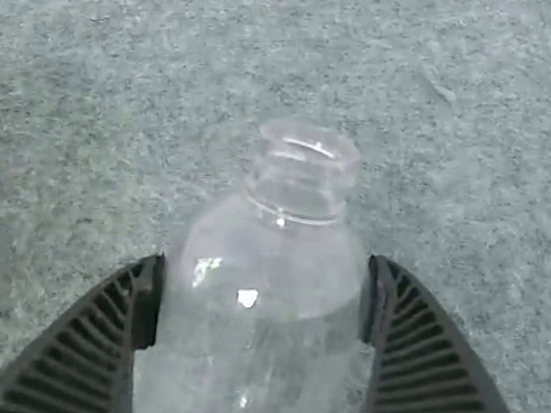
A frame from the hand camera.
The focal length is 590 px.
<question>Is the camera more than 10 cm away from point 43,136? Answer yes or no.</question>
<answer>Yes.</answer>
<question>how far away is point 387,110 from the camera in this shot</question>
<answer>Point 387,110 appears at a camera distance of 27.1 cm.</answer>
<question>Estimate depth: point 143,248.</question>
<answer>Along the camera's viewing axis, point 143,248 is 23.8 cm out.</answer>
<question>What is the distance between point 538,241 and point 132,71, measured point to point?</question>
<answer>As the crow flies, point 538,241 to point 132,71 is 19.3 cm.</answer>
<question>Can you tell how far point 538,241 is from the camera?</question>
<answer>Point 538,241 appears at a camera distance of 24.4 cm.</answer>
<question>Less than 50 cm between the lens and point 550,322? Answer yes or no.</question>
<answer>Yes.</answer>
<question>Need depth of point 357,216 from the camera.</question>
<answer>The z-distance from the camera to point 357,216 is 24.5 cm.</answer>
